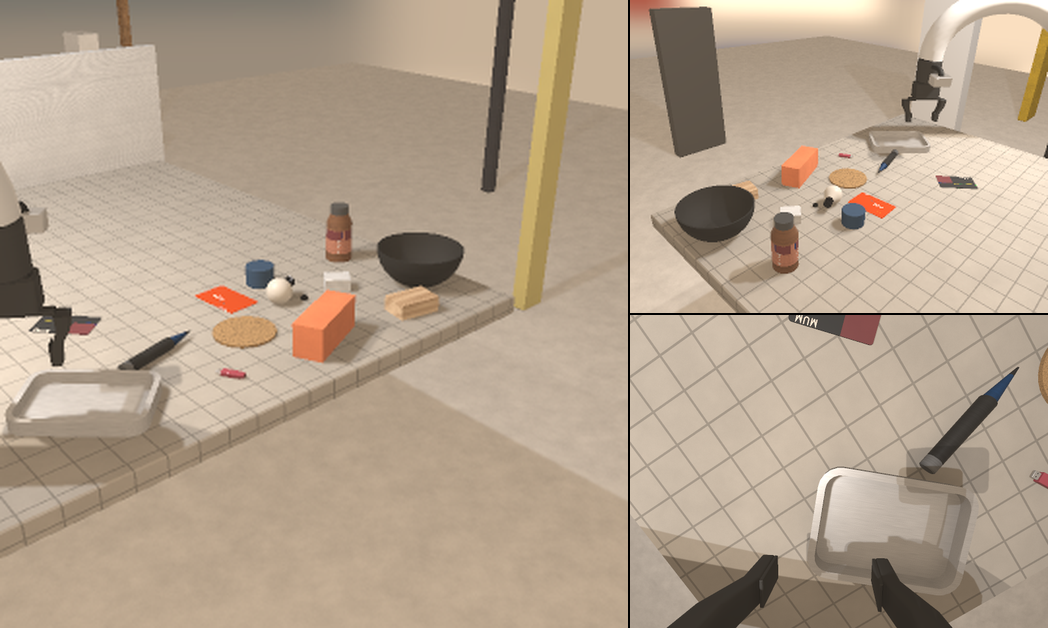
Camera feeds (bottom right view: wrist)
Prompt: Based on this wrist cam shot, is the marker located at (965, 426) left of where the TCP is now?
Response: No

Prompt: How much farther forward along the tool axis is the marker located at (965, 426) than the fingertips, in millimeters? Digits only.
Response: 53

